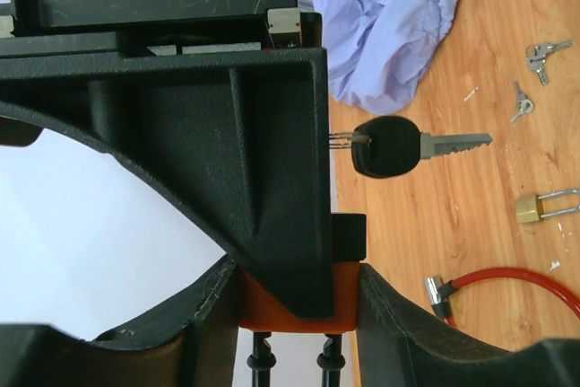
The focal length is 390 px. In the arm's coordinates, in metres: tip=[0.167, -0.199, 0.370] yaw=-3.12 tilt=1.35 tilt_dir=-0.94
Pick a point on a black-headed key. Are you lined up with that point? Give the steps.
Black-headed key: at (385, 148)
Where the gripper would land, going straight down: right of the picture
Offset right in the picture ≈ 0.026 m (measured in the arm's xy plane; from this camera angle, the point appears left of the landing spot)
Offset up in the picture ≈ 0.043 m
Picture right, in the arm's axes = (cos(yaw), sin(yaw)) = (cos(-3.12), sin(-3.12)) = (-1.000, -0.022)
Picture up, in the arm's axes = (-sin(yaw), cos(yaw)) = (0.022, -1.000)
Move = offset right * picture right + offset up * picture up = 0.026 * (-1.000, -0.022) + 0.043 * (0.022, -1.000) = (-0.025, -0.044) m
New position = tip + move = (0.167, -0.199) + (-0.025, -0.044) = (0.142, -0.243) m
Distance to move = sqrt((-0.025)^2 + (-0.044)^2) = 0.051 m
Lined up (within 0.02 m)? 0.051 >= 0.02, so no
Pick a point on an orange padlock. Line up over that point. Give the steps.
Orange padlock: at (345, 298)
Where the gripper would land, going straight down: right of the picture
Offset right in the picture ≈ 0.024 m (measured in the arm's xy plane; from this camera angle, the point appears left of the landing spot)
Offset up in the picture ≈ -0.009 m
Picture right, in the arm's axes = (cos(yaw), sin(yaw)) = (cos(-3.12), sin(-3.12)) = (-1.000, -0.022)
Picture up, in the arm's axes = (-sin(yaw), cos(yaw)) = (0.022, -1.000)
Move = offset right * picture right + offset up * picture up = 0.024 * (-1.000, -0.022) + (-0.009) * (0.022, -1.000) = (-0.024, 0.008) m
New position = tip + move = (0.167, -0.199) + (-0.024, 0.008) = (0.143, -0.191) m
Distance to move = sqrt((-0.024)^2 + 0.008^2) = 0.025 m
Lined up before the move (within 0.02 m)? 0.025 >= 0.02, so no
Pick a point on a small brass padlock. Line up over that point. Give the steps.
Small brass padlock: at (542, 205)
Where the gripper would land, going straight down: right of the picture
Offset right in the picture ≈ -0.165 m
Offset up in the picture ≈ 0.054 m
Picture right, in the arm's axes = (cos(yaw), sin(yaw)) = (cos(-3.12), sin(-3.12)) = (-1.000, -0.022)
Picture up, in the arm's axes = (-sin(yaw), cos(yaw)) = (0.022, -1.000)
Move = offset right * picture right + offset up * picture up = -0.165 * (-1.000, -0.022) + 0.054 * (0.022, -1.000) = (0.166, -0.050) m
New position = tip + move = (0.167, -0.199) + (0.166, -0.050) = (0.333, -0.249) m
Distance to move = sqrt(0.166^2 + (-0.050)^2) = 0.173 m
Lined up before the move (within 0.02 m)? 0.173 >= 0.02, so no
